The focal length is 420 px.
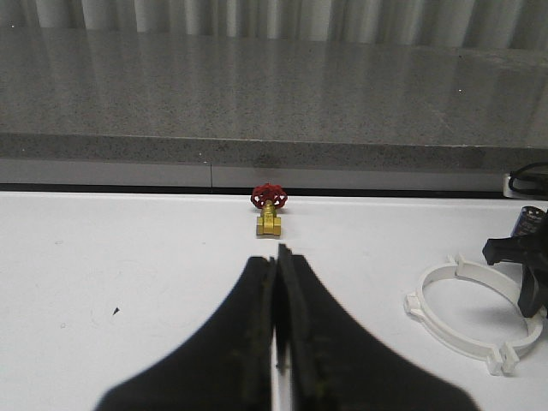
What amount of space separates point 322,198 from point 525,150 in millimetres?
300

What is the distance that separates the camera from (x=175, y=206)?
0.62 m

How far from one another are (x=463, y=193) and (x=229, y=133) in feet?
1.25

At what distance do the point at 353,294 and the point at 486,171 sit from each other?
31.7 cm

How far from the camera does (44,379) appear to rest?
0.38 metres

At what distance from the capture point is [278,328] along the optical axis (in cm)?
11.0

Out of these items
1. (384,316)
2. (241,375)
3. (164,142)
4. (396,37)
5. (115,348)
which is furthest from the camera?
(396,37)

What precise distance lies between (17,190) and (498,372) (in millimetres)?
665

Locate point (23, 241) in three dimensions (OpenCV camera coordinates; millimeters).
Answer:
(-319, 70, 537)

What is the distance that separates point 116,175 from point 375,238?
390mm

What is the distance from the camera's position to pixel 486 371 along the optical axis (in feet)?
1.34

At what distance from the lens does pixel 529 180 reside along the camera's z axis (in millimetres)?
439

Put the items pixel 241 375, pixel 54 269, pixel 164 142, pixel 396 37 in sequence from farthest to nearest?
pixel 396 37, pixel 164 142, pixel 54 269, pixel 241 375

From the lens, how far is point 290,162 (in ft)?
2.03

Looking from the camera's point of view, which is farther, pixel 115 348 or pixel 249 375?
pixel 115 348

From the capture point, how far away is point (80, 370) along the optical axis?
1.280ft

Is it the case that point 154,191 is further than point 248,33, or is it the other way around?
point 248,33

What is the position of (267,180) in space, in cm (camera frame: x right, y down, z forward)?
(-1.1, -1.0, 64.5)

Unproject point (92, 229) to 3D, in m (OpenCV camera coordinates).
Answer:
(-0.245, 0.057, 0.566)

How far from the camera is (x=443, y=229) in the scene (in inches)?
23.48

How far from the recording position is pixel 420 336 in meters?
0.44

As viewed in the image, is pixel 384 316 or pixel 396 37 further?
pixel 396 37

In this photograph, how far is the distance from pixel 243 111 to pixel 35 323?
16.27 inches
